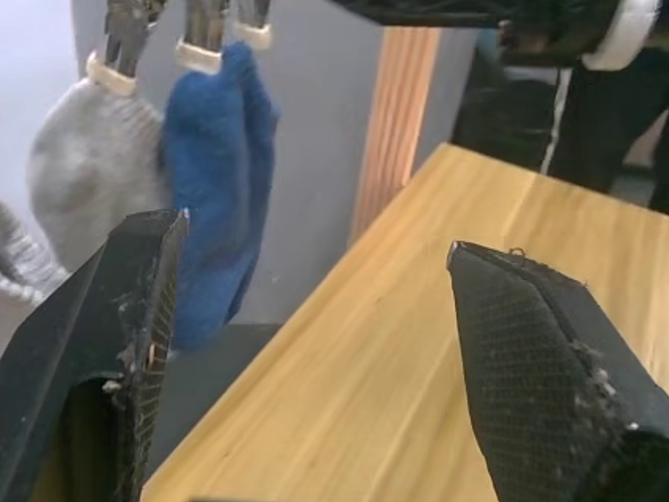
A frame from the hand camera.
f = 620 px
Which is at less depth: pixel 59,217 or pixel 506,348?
Pixel 506,348.
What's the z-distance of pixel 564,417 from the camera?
Approximately 7.2 cm.
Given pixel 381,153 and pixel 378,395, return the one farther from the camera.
Pixel 381,153.
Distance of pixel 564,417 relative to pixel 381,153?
Approximately 54.3 cm.
